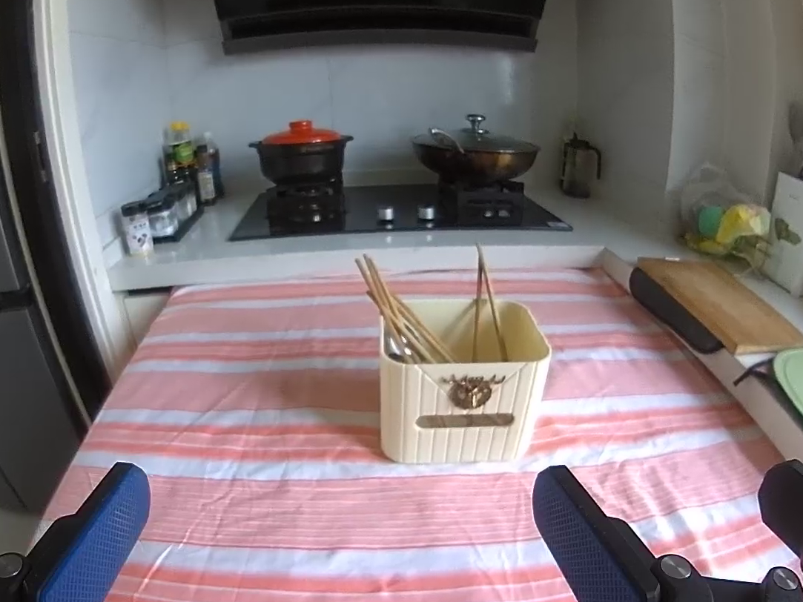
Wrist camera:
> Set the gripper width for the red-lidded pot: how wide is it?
roughly 19.5 cm
